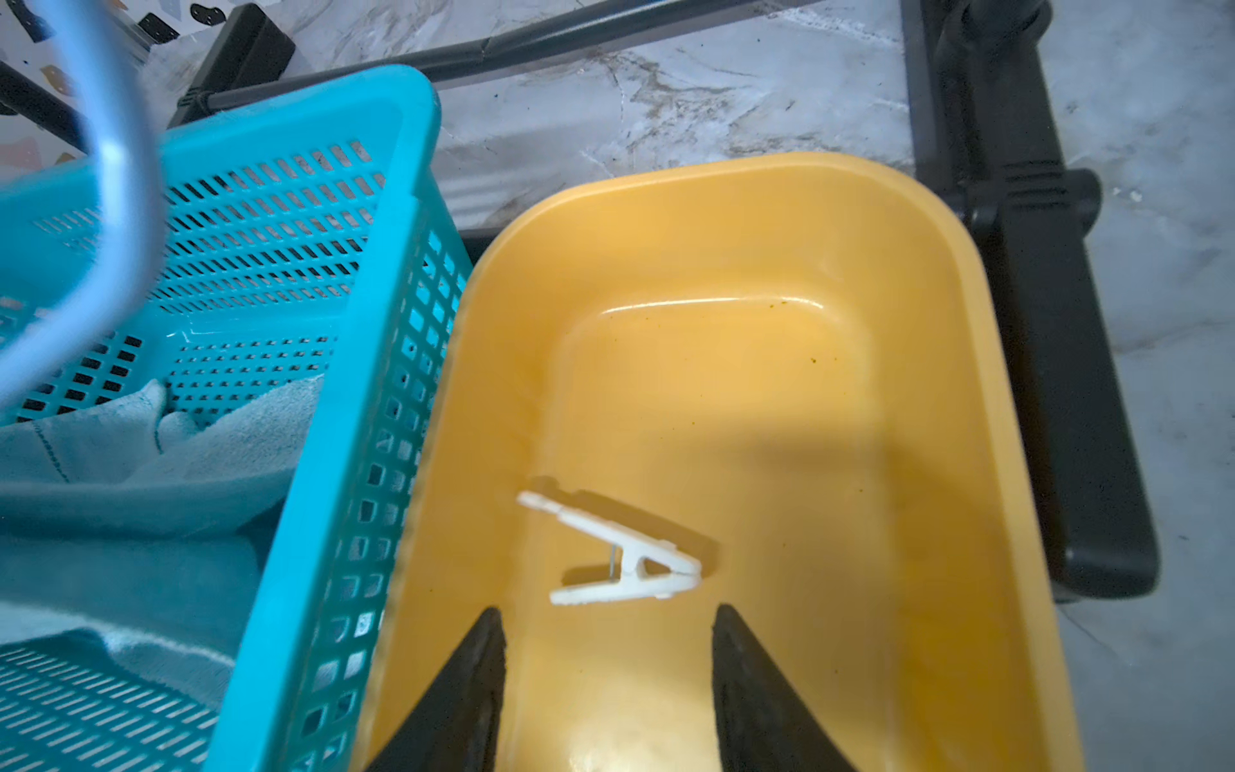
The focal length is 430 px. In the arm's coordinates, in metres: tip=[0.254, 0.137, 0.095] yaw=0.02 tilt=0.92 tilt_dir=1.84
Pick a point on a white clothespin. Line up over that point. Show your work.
White clothespin: at (639, 572)
Where the gripper would land: (673, 613)
Offset right in the image ≈ -0.012 m
Offset up in the image ≈ 0.013 m
Image right, in the arm's axes = (cos(yaw), sin(yaw)) = (cos(0.02), sin(0.02)) = (1.000, 0.020)
Image up, in the arm's axes = (-sin(yaw), cos(yaw)) = (-0.020, 1.000)
Move = offset right · image right + offset up · image up = -0.012 · (1.000, 0.020) + 0.013 · (-0.020, 1.000) = (-0.012, 0.013) m
Target = tip + move = (0.254, 0.137) + (-0.012, 0.013) = (0.242, 0.150) m
Distance to move = √((-0.012)² + 0.013²) = 0.018 m
Already lined up (within 0.02 m)? 0.018 < 0.02, so yes
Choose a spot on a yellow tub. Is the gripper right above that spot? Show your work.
Yellow tub: at (734, 375)
Where the gripper would land: (673, 613)
Offset right in the image ≈ 0.032 m
Offset up in the image ≈ 0.084 m
Image right, in the arm's axes = (cos(yaw), sin(yaw)) = (cos(0.02), sin(0.02)) = (1.000, 0.020)
Image up, in the arm's axes = (-sin(yaw), cos(yaw)) = (-0.020, 1.000)
Move = offset right · image right + offset up · image up = 0.032 · (1.000, 0.020) + 0.084 · (-0.020, 1.000) = (0.030, 0.085) m
Target = tip + move = (0.254, 0.137) + (0.030, 0.085) = (0.284, 0.222) m
Distance to move = √(0.030² + 0.085²) = 0.090 m
Lined up (within 0.02 m)? 0.090 ≥ 0.02, so no
